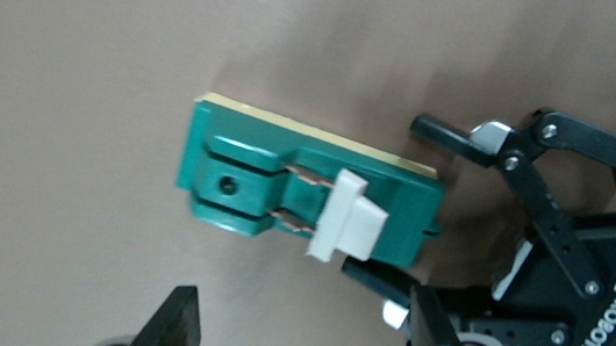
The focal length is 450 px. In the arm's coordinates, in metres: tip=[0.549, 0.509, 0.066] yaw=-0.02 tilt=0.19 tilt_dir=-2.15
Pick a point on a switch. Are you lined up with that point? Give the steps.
Switch: at (307, 178)
Where the gripper would land: (324, 219)
Error right in the picture ~ -0.002 m
Error up in the picture ~ 0.037 m
Picture right, in the arm's axes = (cos(yaw), sin(yaw)) = (cos(-0.02), sin(-0.02)) = (1.000, -0.020)
Picture up, in the arm's axes = (-sin(yaw), cos(yaw)) = (0.020, 1.000)
Move = error right * picture right + error up * picture up = -0.002 * (1.000, -0.020) + 0.037 * (0.020, 1.000) = (-0.001, 0.037) m
New position = tip + move = (0.549, 0.509) + (-0.001, 0.037) = (0.548, 0.546) m
Distance to move = sqrt((-0.001)**2 + 0.037**2) = 0.037 m
Lined up (within 0.02 m)? 0.037 >= 0.02, so no
